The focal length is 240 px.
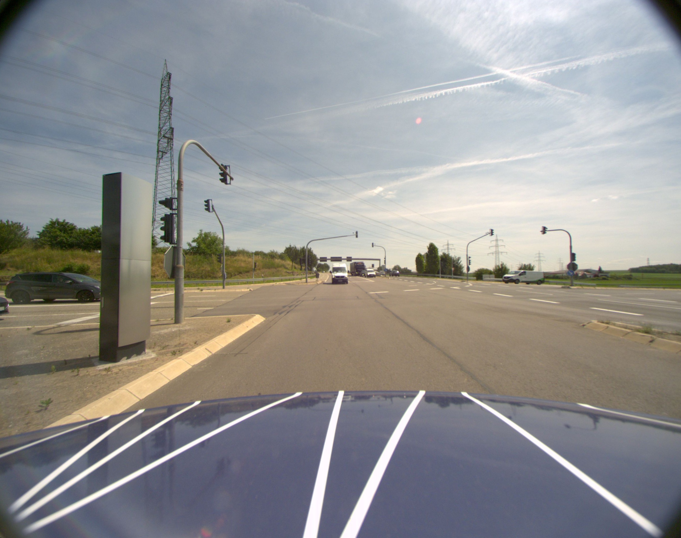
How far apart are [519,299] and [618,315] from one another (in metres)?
4.40

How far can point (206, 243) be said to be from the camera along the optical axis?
40.9 meters

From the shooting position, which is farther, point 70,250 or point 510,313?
point 70,250

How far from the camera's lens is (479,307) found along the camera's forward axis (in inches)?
403

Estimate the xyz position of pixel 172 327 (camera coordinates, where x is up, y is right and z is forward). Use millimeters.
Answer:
(-1614, -4879, 6883)

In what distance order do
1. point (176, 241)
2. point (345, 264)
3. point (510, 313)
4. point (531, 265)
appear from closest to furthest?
point (176, 241) < point (510, 313) < point (345, 264) < point (531, 265)

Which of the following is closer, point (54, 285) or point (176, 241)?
point (176, 241)

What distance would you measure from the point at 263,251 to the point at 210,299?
115ft

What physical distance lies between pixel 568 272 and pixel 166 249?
32.3m

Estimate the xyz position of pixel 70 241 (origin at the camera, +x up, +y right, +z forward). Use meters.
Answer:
(4.03, -36.47, 32.17)

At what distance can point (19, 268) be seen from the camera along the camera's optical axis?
27627 mm

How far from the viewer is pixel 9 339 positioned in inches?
228

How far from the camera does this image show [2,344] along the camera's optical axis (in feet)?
17.8

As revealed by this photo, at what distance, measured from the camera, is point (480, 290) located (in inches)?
759

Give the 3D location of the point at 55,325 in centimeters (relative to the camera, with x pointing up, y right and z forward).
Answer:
(-182, -963, 805)

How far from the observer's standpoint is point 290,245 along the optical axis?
52.4 m

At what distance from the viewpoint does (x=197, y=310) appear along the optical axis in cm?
1099

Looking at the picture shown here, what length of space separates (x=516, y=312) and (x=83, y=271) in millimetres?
43007

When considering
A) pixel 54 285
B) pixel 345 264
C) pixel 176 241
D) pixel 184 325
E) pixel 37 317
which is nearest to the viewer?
pixel 176 241

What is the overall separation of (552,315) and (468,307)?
2627mm

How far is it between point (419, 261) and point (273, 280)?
49.2 metres

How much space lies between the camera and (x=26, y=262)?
28387 mm

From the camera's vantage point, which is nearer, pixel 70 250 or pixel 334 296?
pixel 334 296
